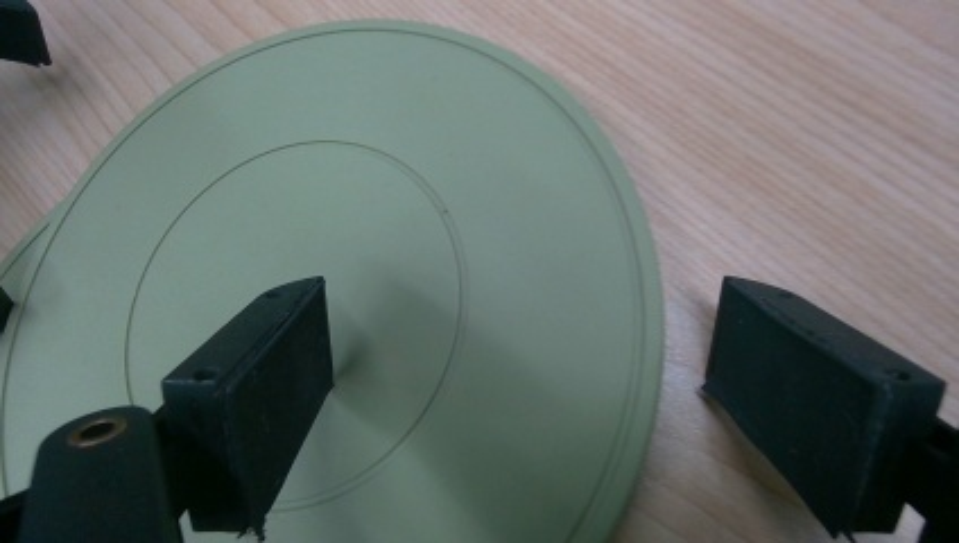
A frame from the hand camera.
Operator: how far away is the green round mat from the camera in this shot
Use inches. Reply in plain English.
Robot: Depth: 4.2 inches.
